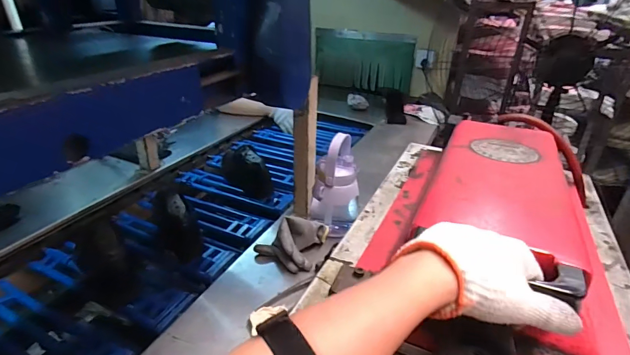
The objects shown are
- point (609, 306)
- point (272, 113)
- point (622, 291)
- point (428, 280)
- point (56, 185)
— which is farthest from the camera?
point (272, 113)

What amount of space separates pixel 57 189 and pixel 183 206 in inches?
18.41

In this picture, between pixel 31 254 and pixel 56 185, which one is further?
pixel 56 185

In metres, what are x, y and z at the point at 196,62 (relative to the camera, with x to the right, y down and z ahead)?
(-0.164, -0.158, 0.508)

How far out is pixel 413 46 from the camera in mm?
1859

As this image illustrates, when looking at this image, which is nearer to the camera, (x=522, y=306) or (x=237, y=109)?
(x=522, y=306)

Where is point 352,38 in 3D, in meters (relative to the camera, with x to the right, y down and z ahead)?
(0.201, -0.748, 1.980)

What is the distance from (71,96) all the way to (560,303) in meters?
0.484

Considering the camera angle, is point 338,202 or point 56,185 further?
point 56,185

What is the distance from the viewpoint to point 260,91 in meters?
0.628

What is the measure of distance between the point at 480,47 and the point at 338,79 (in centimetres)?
75.9

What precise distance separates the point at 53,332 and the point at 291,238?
57.9 cm

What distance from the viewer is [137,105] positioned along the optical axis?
1.415 feet

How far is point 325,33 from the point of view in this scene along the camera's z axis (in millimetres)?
2025

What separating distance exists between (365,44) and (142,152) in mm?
1340

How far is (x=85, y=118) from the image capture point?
38.7 centimetres

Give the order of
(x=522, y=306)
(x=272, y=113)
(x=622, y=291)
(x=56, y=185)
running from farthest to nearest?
(x=272, y=113), (x=56, y=185), (x=622, y=291), (x=522, y=306)

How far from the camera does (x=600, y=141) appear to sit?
1669 millimetres

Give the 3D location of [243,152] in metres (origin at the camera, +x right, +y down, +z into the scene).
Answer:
(-0.204, -0.072, 1.050)

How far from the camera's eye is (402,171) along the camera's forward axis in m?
0.803

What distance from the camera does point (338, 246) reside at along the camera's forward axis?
0.569m

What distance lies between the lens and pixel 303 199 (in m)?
0.881

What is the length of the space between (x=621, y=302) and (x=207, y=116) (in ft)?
4.998
